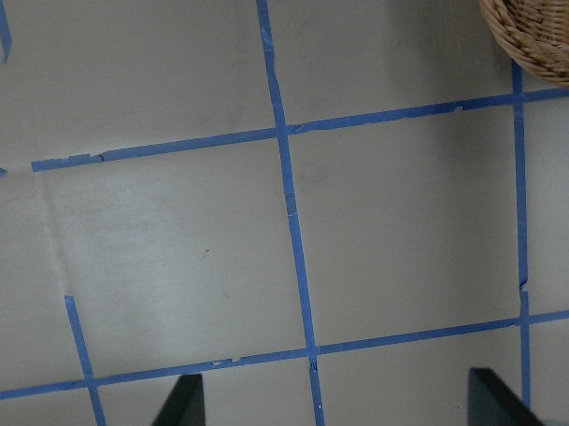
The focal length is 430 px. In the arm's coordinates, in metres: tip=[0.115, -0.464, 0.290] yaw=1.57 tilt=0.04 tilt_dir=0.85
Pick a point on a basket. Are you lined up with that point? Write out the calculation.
Basket: pixel (548, 36)
Going straight down, the gripper lands at: (305, 241)
Error right in the image ≈ 0.233 m
Error up in the image ≈ 0.193 m
Image right, in the arm's axes = (cos(yaw), sin(yaw)) = (cos(1.57), sin(1.57)) = (0.001, 1.000)
Image up, in the arm's axes = (-sin(yaw), cos(yaw)) = (-1.000, 0.001)
Move = error right × image right + error up × image up = 0.233 × (0.001, 1.000) + 0.193 × (-1.000, 0.001) = (-0.193, 0.233) m
New position = tip + move = (0.115, -0.464) + (-0.193, 0.233) = (-0.078, -0.231) m
Distance to move = √((-0.193)² + 0.233²) = 0.303 m
Lined up (within 0.02 m)? 0.303 ≥ 0.02, so no
